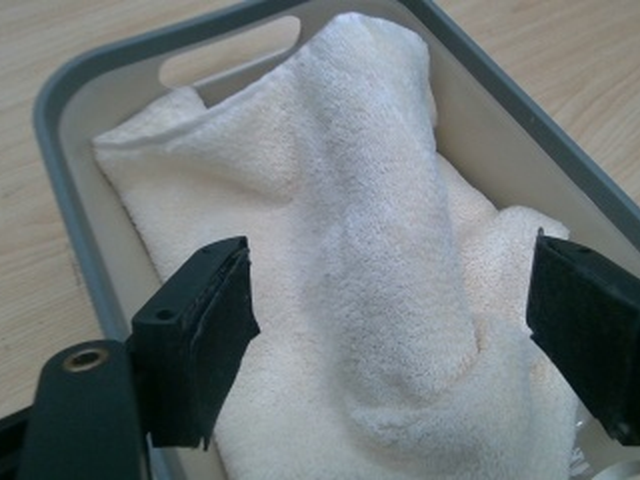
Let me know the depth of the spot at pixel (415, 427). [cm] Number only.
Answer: 13.1
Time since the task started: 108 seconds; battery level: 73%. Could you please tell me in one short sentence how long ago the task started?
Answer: The task started 108 seconds ago.
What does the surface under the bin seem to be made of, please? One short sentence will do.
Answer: It seems to be made of light wood or a wood-look laminate.
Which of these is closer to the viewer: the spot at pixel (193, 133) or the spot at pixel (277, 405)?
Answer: spot at pixel (277, 405)
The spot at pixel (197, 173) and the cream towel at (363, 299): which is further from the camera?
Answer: spot at pixel (197, 173)
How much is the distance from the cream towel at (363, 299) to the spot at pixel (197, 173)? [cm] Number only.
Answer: 10.9
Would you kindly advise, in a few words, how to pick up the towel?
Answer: Pinch a raised fold and lift gently.
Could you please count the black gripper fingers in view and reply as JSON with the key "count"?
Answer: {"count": 2}
